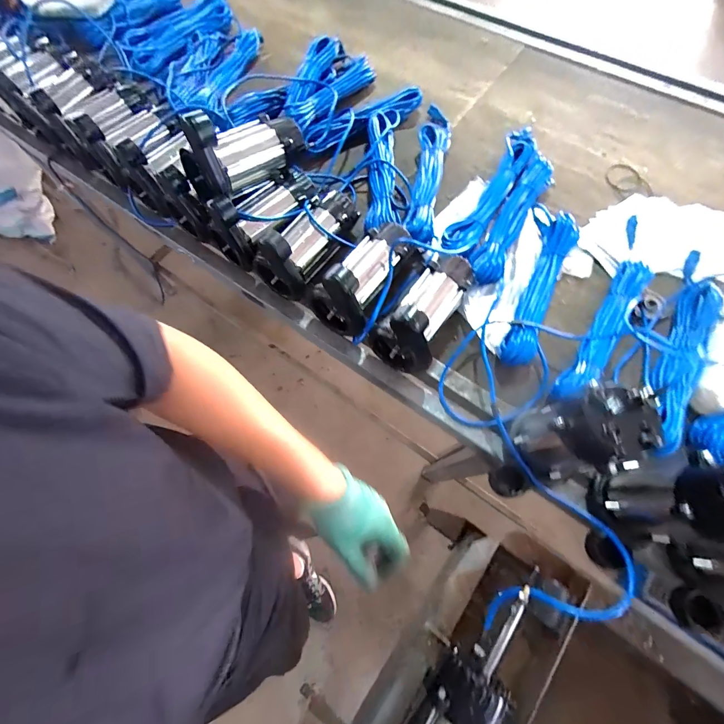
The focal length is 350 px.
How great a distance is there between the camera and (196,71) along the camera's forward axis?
977mm

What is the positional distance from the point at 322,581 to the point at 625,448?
120.4 cm

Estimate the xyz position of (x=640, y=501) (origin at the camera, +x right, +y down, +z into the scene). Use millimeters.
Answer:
(405, 202, 505)

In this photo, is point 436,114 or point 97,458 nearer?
point 97,458

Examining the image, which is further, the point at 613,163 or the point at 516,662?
the point at 613,163

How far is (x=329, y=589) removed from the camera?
1.281 m

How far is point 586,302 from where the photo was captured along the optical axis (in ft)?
2.335

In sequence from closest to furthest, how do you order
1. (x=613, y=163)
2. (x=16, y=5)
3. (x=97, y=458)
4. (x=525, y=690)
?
(x=97, y=458) → (x=525, y=690) → (x=613, y=163) → (x=16, y=5)

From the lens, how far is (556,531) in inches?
42.64

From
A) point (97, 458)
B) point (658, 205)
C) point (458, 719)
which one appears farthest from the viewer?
point (658, 205)

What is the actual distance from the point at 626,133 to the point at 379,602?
161.9 centimetres

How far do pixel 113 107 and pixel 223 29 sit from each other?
495 mm

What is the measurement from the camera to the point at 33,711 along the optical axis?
166 mm

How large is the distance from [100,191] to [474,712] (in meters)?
1.327

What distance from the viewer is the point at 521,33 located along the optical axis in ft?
3.394

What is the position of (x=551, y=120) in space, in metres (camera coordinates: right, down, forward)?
(0.495, -0.632, 0.908)

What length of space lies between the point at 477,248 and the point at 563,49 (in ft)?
2.709

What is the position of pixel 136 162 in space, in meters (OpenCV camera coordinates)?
(-0.483, -0.425, 0.743)

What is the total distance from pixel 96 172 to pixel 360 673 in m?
1.683

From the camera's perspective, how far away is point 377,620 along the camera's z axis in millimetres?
1237

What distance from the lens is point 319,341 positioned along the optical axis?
27.74 inches

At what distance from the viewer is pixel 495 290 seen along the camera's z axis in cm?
72.9

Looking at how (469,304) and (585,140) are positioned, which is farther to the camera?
(585,140)
